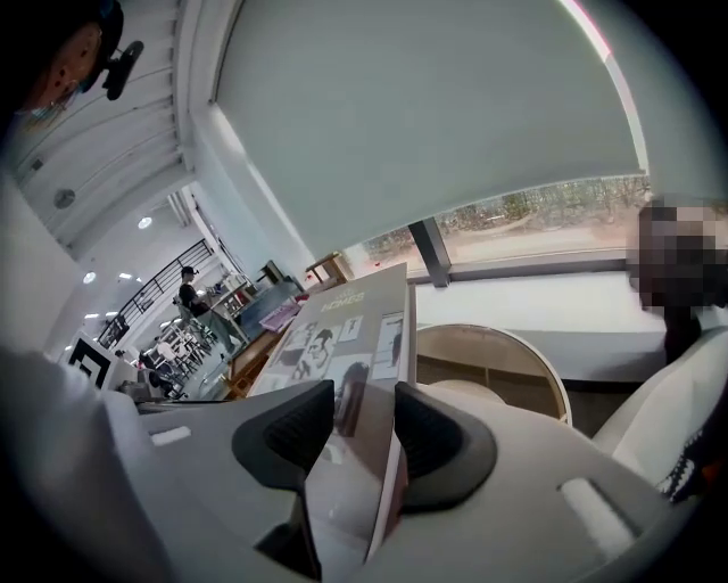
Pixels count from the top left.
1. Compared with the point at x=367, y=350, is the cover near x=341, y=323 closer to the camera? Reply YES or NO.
NO
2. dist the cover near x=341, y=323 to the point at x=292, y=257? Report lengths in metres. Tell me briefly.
1.27 m
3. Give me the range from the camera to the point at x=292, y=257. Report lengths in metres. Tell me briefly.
1.26 m or so.
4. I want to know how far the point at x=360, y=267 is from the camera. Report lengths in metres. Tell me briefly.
I'd estimate 1.37 m.
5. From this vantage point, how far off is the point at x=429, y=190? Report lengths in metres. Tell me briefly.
Looks like 0.53 m.
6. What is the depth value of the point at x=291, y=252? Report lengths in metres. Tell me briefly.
Its depth is about 1.25 m.
